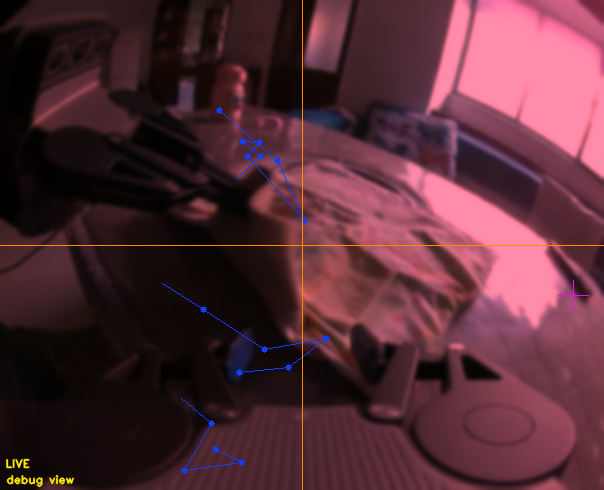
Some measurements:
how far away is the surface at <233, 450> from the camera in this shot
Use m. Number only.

0.045

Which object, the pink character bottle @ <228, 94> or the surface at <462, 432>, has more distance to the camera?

pink character bottle @ <228, 94>

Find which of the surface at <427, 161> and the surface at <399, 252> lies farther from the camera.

surface at <427, 161>

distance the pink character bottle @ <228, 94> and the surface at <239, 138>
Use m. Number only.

0.182

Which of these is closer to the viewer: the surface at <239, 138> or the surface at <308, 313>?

surface at <308, 313>

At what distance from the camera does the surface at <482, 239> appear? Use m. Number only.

0.388

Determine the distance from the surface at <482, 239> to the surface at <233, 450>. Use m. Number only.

0.466

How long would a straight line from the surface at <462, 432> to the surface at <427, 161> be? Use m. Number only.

1.751

